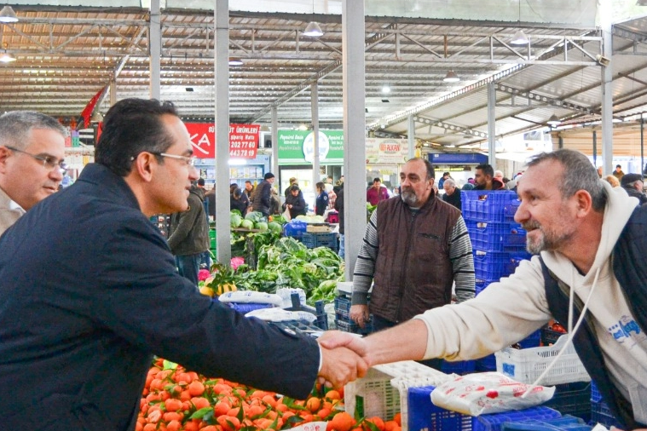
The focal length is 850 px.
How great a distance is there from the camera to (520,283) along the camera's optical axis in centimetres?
265

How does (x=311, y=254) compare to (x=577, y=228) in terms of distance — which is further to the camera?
(x=311, y=254)

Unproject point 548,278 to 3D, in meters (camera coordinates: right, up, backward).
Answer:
(0.67, -0.19, -2.52)

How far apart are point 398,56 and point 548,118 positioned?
17.0 metres

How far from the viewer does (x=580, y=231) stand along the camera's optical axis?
2354mm

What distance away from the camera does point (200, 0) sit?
17226 mm

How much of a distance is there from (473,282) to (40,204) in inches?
143

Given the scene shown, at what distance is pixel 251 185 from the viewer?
2244 centimetres

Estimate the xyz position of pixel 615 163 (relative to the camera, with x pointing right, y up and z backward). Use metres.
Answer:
(14.08, 2.49, -40.70)

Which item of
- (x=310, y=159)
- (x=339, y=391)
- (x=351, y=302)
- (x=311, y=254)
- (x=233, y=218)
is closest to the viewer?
(x=339, y=391)

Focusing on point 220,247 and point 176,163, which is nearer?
point 176,163

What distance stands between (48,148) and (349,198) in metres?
5.08

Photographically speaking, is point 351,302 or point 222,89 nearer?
point 351,302

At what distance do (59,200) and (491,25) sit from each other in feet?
61.6

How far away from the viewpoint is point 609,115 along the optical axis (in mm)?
20468

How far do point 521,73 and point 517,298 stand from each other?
2574 centimetres

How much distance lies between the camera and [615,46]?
71.9 feet

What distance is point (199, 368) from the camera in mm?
1888

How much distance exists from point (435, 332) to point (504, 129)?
36.9 m

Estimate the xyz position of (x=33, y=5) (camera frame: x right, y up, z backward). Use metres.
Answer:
(-5.53, 4.01, -16.08)

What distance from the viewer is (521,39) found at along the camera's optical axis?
791 inches

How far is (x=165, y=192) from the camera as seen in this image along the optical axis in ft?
6.80

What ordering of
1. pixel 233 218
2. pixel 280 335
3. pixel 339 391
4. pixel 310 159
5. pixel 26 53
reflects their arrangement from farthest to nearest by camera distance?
pixel 310 159
pixel 26 53
pixel 233 218
pixel 339 391
pixel 280 335
